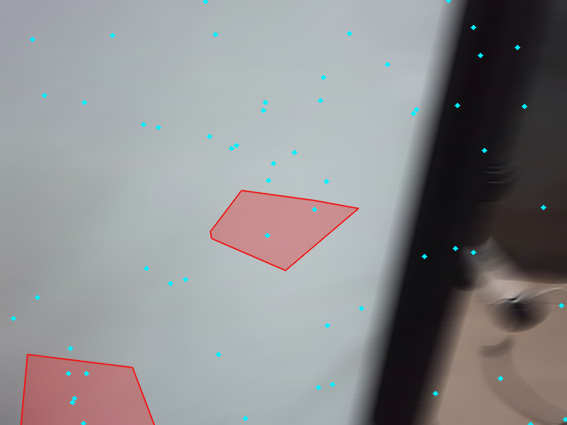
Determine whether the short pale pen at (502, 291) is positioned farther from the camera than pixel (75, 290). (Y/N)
N
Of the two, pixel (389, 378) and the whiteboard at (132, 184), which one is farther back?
pixel (389, 378)
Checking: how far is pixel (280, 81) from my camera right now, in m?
0.284
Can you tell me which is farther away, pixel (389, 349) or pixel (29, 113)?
pixel (389, 349)
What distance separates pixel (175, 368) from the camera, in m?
0.349
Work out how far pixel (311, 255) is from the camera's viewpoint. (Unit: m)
0.321
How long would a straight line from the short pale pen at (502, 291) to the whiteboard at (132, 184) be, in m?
0.197
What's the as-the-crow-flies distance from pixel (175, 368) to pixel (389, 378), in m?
0.134
